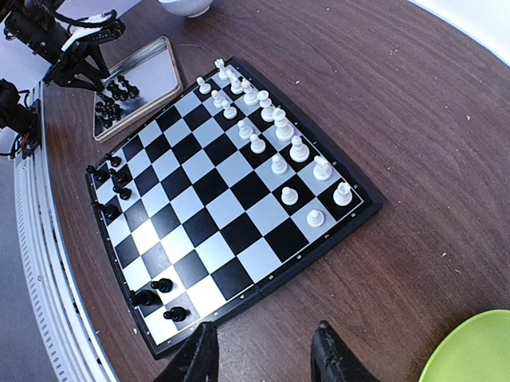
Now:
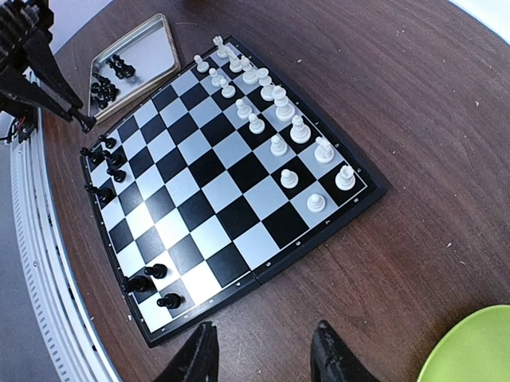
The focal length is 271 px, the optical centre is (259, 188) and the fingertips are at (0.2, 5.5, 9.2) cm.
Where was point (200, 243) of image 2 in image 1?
[205, 258]
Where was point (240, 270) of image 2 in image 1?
[243, 283]
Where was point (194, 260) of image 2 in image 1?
[199, 274]
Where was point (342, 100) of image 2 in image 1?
[338, 120]
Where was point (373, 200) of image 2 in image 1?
[369, 214]
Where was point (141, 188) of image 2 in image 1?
[147, 206]
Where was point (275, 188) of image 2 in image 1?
[276, 204]
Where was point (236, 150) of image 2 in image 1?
[238, 169]
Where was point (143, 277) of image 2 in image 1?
[150, 291]
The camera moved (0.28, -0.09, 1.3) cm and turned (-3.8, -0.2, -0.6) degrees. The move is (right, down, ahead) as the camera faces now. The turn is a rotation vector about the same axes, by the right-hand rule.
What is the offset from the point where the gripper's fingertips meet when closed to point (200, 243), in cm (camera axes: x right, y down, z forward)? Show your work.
Same point in image 1: (205, 258)
Lens distortion: small
Corrected for the turn = (205, 258) rotated by (3.8, 0.2, 0.6) degrees = (206, 239)
Shift in x = 206 - 200 = 6 px, too small to triangulate
Estimated depth: about 25.0 cm
Right of the camera: about -5.6 cm
Down from the camera: about 5.2 cm
Offset = (right, down, depth) - fingertips = (-5.6, 5.2, 25.0) - (0.2, 5.5, 9.2) = (-5.8, -0.3, 15.8) cm
Between the fingers? no
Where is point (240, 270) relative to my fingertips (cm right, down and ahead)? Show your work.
Same point in image 1: (243, 283)
Lens distortion: small
Corrected for the turn = (243, 283) rotated by (3.8, 0.2, 0.6) degrees = (243, 263)
Shift in y = 263 - 270 = -7 px, too small to triangulate
Estimated depth: about 23.5 cm
Right of the camera: about -1.7 cm
Down from the camera: about 7.3 cm
Offset = (right, down, depth) - fingertips = (-1.7, 7.3, 23.5) - (0.2, 5.5, 9.2) = (-1.9, 1.8, 14.3) cm
Between the fingers? no
